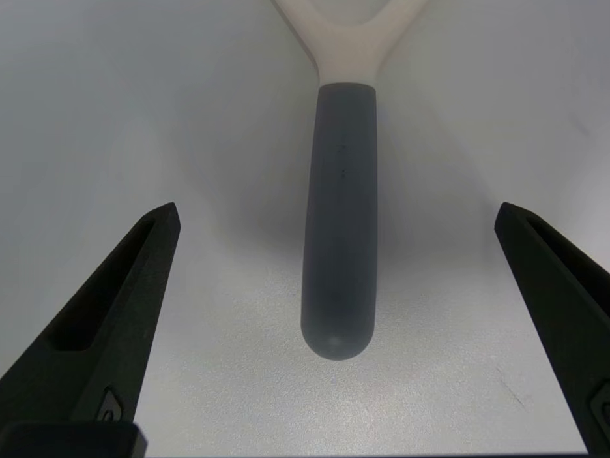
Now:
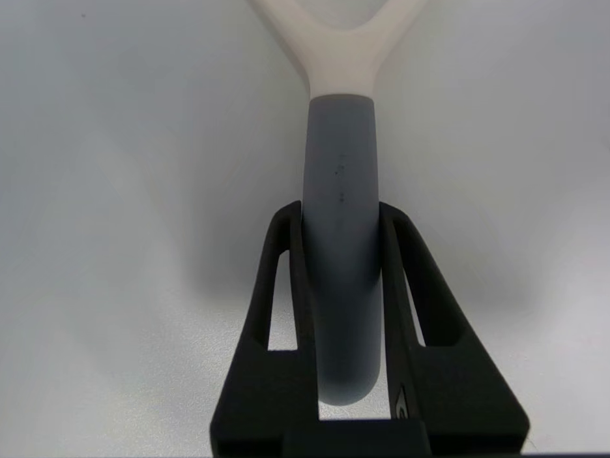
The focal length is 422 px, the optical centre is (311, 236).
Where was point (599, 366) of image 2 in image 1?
hidden
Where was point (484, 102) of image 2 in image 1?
[455, 87]
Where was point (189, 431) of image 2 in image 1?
[209, 398]
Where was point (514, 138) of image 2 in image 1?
[486, 118]
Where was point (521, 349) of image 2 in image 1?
[505, 314]
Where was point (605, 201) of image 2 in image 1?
[577, 171]
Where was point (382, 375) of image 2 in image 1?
[372, 340]
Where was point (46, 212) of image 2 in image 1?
[76, 212]
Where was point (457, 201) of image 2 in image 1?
[435, 180]
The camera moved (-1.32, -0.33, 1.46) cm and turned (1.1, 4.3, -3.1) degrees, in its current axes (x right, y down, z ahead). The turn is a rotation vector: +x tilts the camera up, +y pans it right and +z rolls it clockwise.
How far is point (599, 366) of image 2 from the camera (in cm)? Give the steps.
In image 1: hidden, so can't triangulate
Estimated depth ≈ 13.4 cm
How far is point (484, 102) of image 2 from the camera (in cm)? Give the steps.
In image 1: (455, 87)
Lens distortion: small
Corrected for the turn = (455, 87) rotated by (-1.1, -4.3, 3.1) degrees = (427, 106)
Shift in x = 427 - 484 = -57 px
Pixels from centre = 427 - 311 = 116 px
Depth = (focal length · move right - pixels from centre · move ahead) / shift = (422 · (-1.32) - 116 · 1.46) / (-57) = (-557.04 - 169.36) / (-57) = -726.4 / (-57) = 12.7 cm
